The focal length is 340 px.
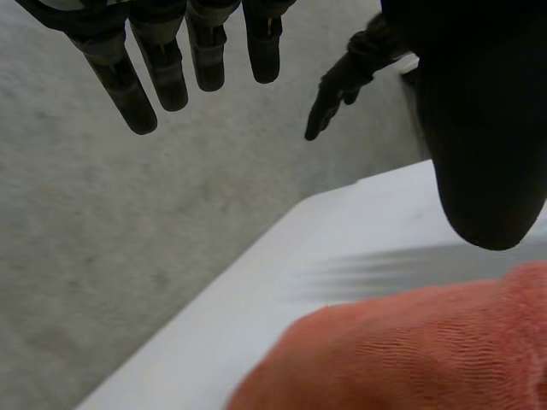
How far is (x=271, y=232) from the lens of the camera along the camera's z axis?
30.42 inches

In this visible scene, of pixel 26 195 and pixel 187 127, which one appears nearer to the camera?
pixel 26 195

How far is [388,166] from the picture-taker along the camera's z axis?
1290 millimetres

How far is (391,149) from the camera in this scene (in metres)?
1.340

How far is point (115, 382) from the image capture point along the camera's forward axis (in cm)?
49.3

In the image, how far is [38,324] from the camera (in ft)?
1.558

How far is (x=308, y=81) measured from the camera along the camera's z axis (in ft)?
3.408

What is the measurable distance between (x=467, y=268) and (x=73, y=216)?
0.550m

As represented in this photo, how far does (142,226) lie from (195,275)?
0.456 feet

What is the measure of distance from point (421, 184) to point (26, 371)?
659 mm

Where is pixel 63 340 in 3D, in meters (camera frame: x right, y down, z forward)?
(-0.311, 0.196, 0.491)

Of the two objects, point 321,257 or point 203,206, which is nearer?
point 321,257

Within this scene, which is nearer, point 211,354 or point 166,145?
point 211,354

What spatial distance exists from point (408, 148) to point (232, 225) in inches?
40.53

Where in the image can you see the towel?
[410, 350]

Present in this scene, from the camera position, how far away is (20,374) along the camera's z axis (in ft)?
1.483

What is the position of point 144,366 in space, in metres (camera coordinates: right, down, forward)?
(-0.190, 0.234, 0.489)

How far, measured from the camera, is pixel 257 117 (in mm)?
857
